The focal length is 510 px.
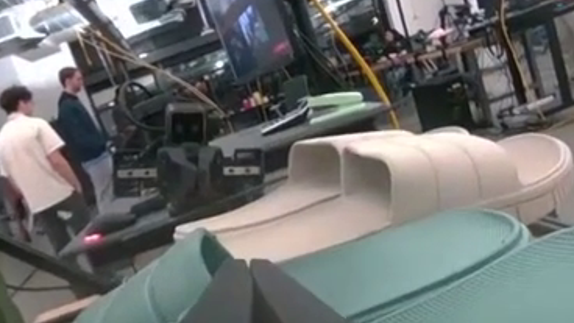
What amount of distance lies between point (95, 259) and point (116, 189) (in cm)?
56.4

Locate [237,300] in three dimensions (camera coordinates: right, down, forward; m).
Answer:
(-0.008, 0.023, 0.081)

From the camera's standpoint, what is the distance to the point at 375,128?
1.079 meters

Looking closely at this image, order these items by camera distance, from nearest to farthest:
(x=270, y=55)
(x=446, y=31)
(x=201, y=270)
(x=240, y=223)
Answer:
1. (x=201, y=270)
2. (x=240, y=223)
3. (x=270, y=55)
4. (x=446, y=31)

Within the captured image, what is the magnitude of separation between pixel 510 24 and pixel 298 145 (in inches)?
179.93

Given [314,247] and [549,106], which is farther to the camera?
[549,106]

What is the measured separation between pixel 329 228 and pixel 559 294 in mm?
159

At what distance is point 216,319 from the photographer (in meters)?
0.073

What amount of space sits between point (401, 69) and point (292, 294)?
5203 mm

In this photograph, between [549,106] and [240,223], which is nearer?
[240,223]

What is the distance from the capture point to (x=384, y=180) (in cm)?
33.4

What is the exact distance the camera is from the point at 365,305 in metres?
0.207

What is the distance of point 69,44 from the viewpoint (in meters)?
4.784

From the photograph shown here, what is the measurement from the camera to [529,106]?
4447 millimetres

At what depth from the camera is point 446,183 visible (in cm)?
29.5

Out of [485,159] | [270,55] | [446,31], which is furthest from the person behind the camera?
[446,31]

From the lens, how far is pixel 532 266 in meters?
0.194

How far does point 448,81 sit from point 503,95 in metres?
0.462

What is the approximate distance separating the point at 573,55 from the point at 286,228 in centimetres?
482.1

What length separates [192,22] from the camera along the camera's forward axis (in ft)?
17.022

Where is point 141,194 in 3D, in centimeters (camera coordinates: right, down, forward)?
(-17.7, 4.0, 59.0)

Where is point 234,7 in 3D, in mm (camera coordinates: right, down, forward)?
(-137, -391, 1289)

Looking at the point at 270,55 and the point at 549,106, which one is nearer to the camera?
the point at 270,55
